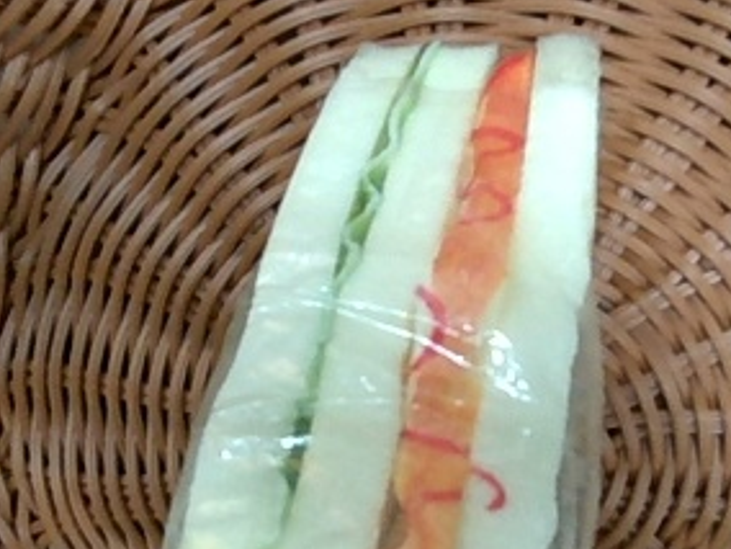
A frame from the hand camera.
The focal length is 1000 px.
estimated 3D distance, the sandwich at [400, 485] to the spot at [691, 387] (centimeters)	9.8
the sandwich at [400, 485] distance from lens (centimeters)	12.7
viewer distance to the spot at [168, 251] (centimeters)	21.7
